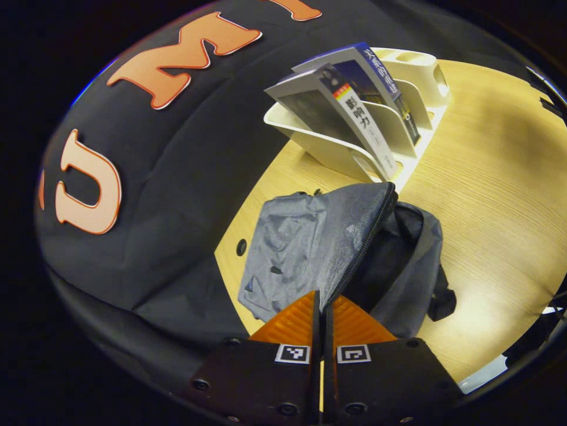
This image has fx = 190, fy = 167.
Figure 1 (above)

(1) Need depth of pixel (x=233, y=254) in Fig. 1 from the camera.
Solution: Pixel (x=233, y=254) in Fig. 1 lies at roughly 60.0 cm from the camera.
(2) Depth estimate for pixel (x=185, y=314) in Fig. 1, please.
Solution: The range from the camera to pixel (x=185, y=314) in Fig. 1 is 63.7 cm.
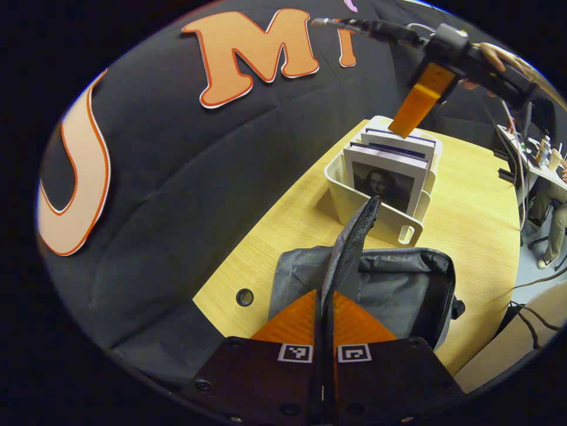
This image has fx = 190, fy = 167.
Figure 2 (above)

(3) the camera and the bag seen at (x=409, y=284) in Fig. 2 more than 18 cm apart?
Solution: Yes
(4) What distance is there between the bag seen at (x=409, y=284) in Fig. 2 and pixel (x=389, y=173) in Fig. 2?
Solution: The distance of the bag seen at (x=409, y=284) in Fig. 2 from pixel (x=389, y=173) in Fig. 2 is about 27.7 cm.
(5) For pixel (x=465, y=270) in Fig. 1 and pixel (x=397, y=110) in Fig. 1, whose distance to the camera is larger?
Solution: Comparing pixel (x=397, y=110) in Fig. 1 and pixel (x=465, y=270) in Fig. 1, the more distant object is pixel (x=397, y=110) in Fig. 1.
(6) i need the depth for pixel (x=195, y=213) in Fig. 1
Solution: The distance from the camera to pixel (x=195, y=213) in Fig. 1 is 57.5 cm.
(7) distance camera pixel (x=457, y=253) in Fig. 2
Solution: Pixel (x=457, y=253) in Fig. 2 lies at roughly 31.5 cm from the camera.
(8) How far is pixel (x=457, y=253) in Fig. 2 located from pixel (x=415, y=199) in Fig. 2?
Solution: The straight-line distance between pixel (x=457, y=253) in Fig. 2 and pixel (x=415, y=199) in Fig. 2 is 23.1 cm.
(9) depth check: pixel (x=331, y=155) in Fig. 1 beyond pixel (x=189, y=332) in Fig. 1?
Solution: No
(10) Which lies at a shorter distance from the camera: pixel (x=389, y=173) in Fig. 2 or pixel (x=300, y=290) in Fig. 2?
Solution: In the depth comparison of pixel (x=389, y=173) in Fig. 2 and pixel (x=300, y=290) in Fig. 2, the closer one is pixel (x=389, y=173) in Fig. 2.
